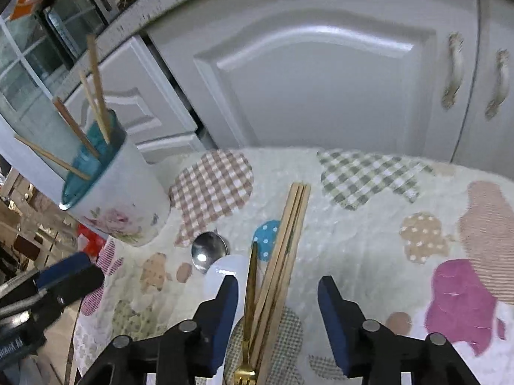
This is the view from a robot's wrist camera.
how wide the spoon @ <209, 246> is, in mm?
The true width of the spoon @ <209, 246> is 36 mm.
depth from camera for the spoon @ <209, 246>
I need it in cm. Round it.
The spoon @ <209, 246> lies at roughly 21 cm from the camera.
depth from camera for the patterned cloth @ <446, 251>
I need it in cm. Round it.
From the lens, the patterned cloth @ <446, 251> is about 16 cm away.
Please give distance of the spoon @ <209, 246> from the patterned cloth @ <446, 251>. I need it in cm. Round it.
The vector from the spoon @ <209, 246> to the patterned cloth @ <446, 251> has a length of 21 cm.
